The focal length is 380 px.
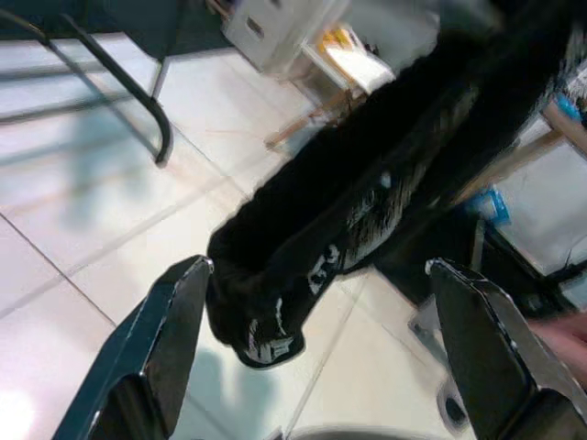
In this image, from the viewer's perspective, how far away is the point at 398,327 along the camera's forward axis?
49.04 inches

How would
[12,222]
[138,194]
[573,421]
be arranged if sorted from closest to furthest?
[573,421] → [12,222] → [138,194]

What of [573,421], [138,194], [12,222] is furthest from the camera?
[138,194]

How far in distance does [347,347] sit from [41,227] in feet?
2.670

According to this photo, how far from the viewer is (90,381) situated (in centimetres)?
6.6

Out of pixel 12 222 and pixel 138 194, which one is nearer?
pixel 12 222

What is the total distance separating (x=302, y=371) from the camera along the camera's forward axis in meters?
0.925

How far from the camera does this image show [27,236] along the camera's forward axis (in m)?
0.735

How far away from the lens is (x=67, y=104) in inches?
37.99

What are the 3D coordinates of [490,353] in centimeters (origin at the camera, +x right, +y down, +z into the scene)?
(4.1, 2.8, 7.7)

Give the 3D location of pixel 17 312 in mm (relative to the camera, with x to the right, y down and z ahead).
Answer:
(-487, 163, 649)

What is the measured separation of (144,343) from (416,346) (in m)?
1.312

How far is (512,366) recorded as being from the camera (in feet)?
0.232

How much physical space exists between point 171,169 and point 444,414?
109.1cm

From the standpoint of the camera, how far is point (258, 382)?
2.766 feet

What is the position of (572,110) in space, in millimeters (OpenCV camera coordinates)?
(655, -258, 875)

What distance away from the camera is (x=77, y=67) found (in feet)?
3.458

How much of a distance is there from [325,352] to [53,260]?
2.231 feet

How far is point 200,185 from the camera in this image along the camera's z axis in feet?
3.608

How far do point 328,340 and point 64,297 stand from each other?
655 millimetres

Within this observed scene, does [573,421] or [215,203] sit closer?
[573,421]

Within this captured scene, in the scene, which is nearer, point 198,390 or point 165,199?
point 198,390

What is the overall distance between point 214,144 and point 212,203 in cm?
27.0
